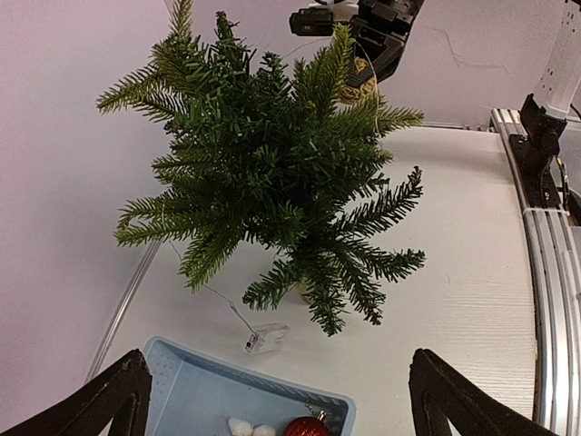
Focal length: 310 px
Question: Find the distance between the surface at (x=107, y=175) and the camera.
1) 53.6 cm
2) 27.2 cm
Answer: 1) 53.6 cm

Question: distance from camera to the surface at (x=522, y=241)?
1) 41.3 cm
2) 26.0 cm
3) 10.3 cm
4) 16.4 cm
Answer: 1) 41.3 cm

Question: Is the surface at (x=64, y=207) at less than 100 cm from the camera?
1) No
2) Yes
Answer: 2) Yes

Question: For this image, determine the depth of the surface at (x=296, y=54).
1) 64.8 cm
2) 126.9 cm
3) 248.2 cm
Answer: 1) 64.8 cm

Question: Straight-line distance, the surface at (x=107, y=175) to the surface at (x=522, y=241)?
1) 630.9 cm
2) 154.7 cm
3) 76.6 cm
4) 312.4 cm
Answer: 3) 76.6 cm

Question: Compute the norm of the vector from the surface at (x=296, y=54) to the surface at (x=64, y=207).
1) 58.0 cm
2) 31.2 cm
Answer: 1) 58.0 cm

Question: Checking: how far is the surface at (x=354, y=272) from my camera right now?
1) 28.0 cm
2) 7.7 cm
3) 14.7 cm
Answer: 1) 28.0 cm

